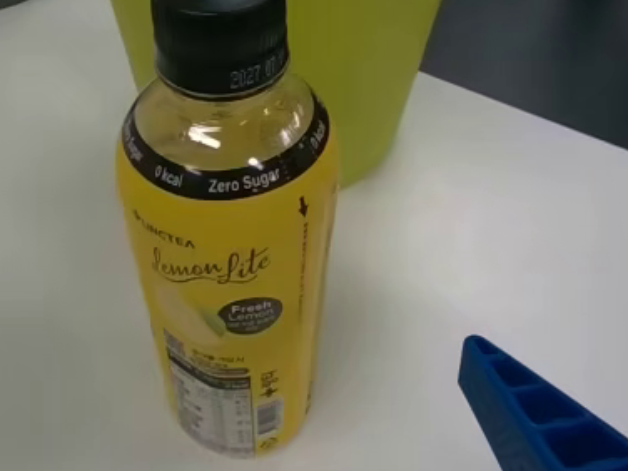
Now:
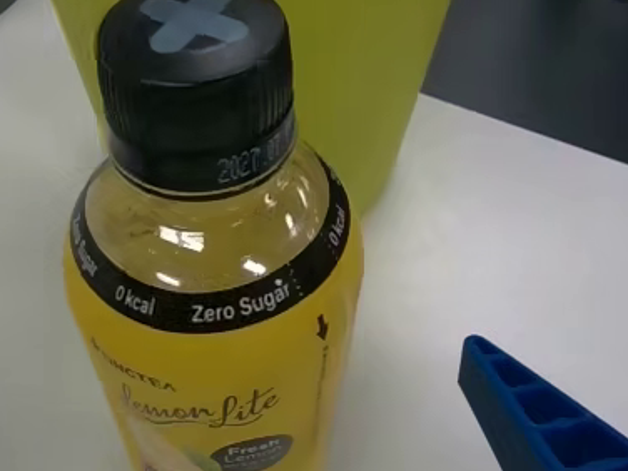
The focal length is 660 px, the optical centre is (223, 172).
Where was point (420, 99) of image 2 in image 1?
[419, 78]
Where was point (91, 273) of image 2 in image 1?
[137, 159]
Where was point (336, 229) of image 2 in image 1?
[316, 136]
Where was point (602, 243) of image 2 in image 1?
[576, 208]
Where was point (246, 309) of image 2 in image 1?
[247, 184]
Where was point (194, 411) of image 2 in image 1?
[207, 268]
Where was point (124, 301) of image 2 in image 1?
[161, 177]
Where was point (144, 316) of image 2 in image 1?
[175, 188]
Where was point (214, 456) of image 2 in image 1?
[220, 313]
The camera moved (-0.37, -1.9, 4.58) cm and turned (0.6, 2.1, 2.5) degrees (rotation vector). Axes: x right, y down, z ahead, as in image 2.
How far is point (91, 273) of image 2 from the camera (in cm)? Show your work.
Same point in image 1: (137, 159)
Lens distortion: small
Without the rotation = (137, 159) rotated by (-0.6, -2.1, -2.5) degrees = (112, 170)
Disparity in y = 170 - 273 = -103 px
Pixels from centre = 170 - 172 = -2 px
Depth = (focal length × move down - pixels from centre × move ahead) / disparity = (660 × (-1.9) - (-2) × 4.58) / (-103) = (-1254 - (-9.16)) / (-103) = -1244.84 / (-103) = 12.1 cm
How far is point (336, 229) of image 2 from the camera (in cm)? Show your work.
Same point in image 1: (316, 136)
Lens distortion: small
Without the rotation = (316, 136) rotated by (-0.6, -2.1, -2.5) degrees = (290, 140)
Disparity in y = 140 - 229 = -89 px
Pixels from centre = 140 - 172 = -32 px
Depth = (focal length × move down - pixels from centre × move ahead) / disparity = (660 × (-1.9) - (-32) × 4.58) / (-89) = (-1254 - (-146.56)) / (-89) = -1107.44 / (-89) = 12.4 cm
